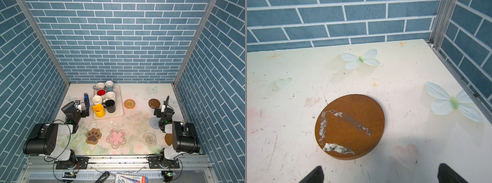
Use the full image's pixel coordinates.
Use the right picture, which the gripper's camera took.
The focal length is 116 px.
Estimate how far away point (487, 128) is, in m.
0.19
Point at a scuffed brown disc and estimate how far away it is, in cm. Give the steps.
Location: (350, 126)
Edge pixels: (325, 151), (376, 101)
Apparent size = sqrt((376 - 325)**2 + (151 - 101)**2) = 71 px
Real size ~ 10.9 cm
Distance = focal length * real size / apparent size = 116 * 10.9 / 71 = 17.8 cm
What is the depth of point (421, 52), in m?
0.34
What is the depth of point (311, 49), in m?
0.35
